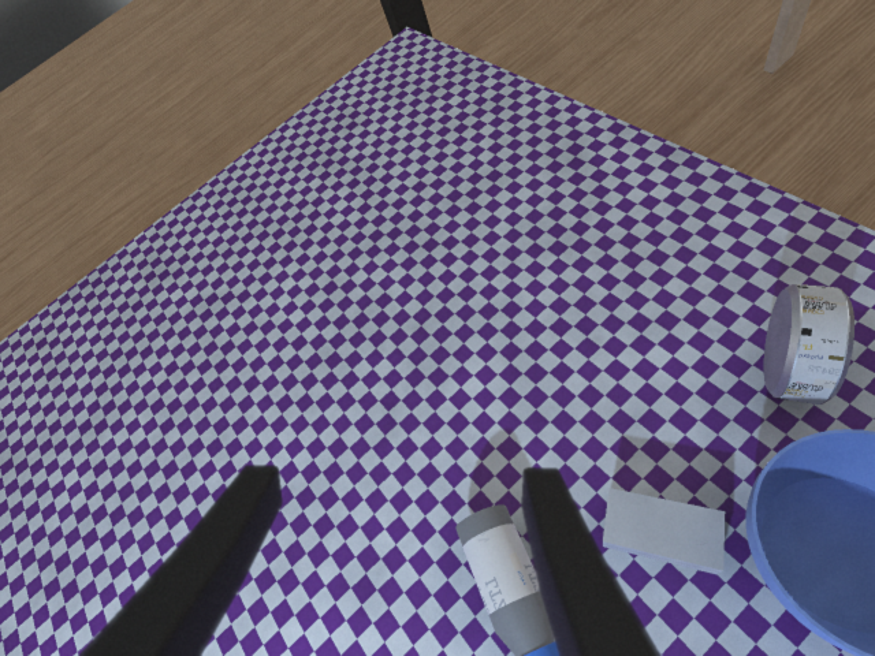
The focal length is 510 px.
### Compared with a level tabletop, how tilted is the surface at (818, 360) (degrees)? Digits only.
43

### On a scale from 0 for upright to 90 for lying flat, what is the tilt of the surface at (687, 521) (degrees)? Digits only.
90

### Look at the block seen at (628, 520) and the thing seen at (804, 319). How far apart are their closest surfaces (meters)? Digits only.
0.093

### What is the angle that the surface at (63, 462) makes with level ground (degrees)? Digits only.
0

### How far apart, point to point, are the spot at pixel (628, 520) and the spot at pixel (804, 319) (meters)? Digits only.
0.182

